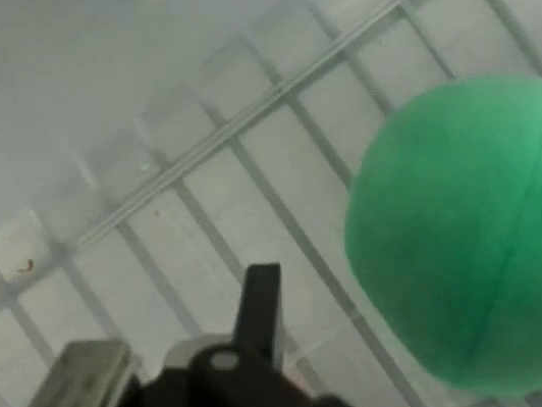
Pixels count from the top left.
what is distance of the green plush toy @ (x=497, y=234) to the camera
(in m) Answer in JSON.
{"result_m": 0.152}
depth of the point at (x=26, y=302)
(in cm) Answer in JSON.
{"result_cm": 23.0}
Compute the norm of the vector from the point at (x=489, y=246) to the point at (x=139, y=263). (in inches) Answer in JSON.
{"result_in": 4.3}
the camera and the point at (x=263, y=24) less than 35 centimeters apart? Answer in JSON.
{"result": true}
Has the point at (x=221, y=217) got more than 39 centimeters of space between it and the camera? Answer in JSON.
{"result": false}
